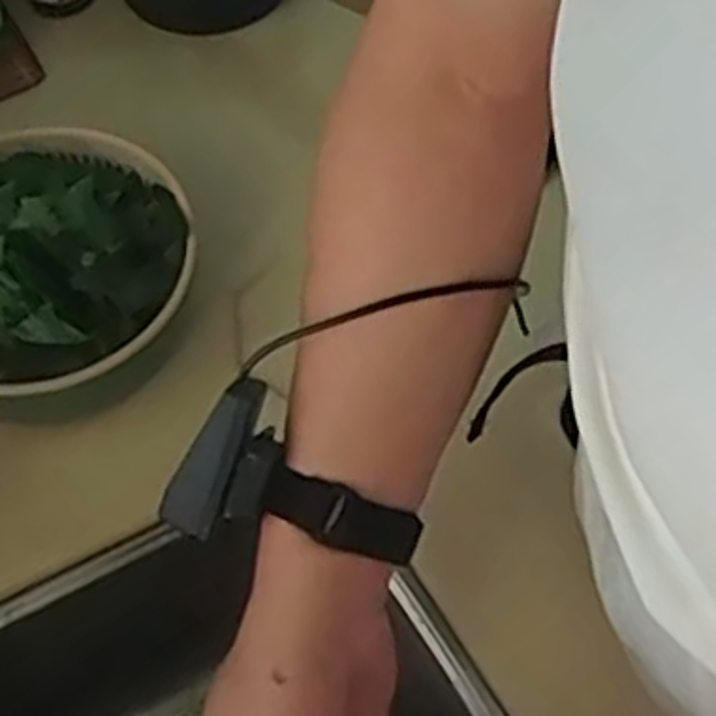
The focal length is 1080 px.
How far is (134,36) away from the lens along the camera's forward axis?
897 mm

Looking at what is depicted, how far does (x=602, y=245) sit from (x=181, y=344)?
0.414 meters

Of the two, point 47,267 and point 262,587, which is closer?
point 262,587

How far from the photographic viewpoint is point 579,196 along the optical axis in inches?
13.87

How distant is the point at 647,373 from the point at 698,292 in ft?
0.148

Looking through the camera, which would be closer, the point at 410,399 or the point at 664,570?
the point at 664,570

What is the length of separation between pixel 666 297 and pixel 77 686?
1.691ft

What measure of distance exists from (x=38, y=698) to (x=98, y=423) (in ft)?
0.581

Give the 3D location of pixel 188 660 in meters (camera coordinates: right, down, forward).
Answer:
(-0.118, 0.209, 0.758)

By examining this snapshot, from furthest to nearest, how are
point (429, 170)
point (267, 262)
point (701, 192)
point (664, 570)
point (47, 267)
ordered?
point (267, 262) → point (47, 267) → point (429, 170) → point (664, 570) → point (701, 192)

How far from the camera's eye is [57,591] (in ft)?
2.150

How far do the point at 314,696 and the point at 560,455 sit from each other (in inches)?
10.24

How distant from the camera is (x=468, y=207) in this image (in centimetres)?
46.1

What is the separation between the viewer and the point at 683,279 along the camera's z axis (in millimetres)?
332

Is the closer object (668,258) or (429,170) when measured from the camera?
(668,258)

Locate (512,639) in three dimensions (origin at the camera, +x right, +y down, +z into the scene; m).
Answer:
(0.085, 0.156, 0.619)

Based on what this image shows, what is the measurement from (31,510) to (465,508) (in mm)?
266

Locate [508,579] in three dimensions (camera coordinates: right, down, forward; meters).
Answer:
(0.086, 0.126, 0.635)

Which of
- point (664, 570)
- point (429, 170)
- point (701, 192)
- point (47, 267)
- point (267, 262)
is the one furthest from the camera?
point (267, 262)

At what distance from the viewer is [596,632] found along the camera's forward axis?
2.024 ft

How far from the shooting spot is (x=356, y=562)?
474mm

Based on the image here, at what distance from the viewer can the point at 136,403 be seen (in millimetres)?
700

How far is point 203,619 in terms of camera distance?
2.454 feet
